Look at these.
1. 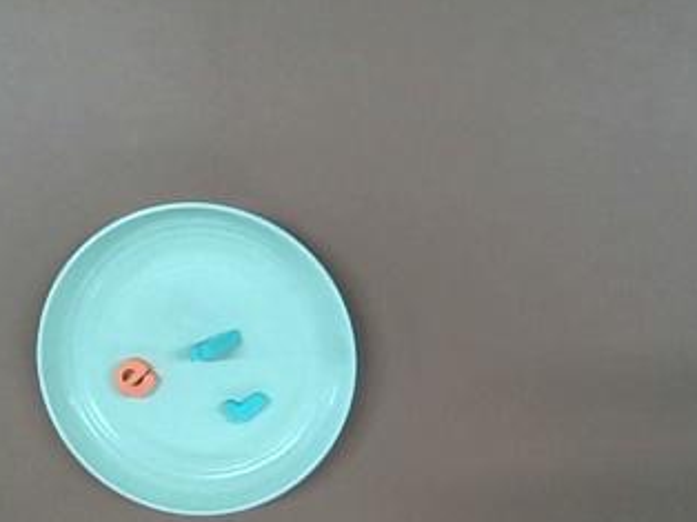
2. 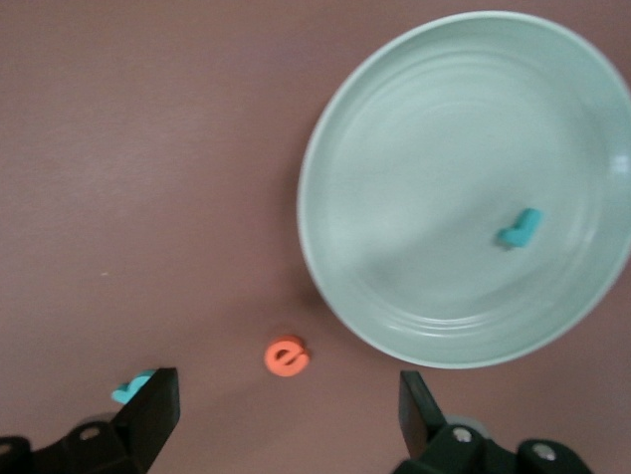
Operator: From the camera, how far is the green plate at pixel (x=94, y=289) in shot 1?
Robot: 53.4 cm
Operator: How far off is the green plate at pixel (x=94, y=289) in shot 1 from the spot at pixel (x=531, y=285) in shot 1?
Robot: 27.3 cm
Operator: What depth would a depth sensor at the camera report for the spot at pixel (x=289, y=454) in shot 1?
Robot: 54.1 cm
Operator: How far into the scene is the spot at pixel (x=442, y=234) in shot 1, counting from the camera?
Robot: 54.1 cm
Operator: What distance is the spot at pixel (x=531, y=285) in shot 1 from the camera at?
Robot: 54.4 cm
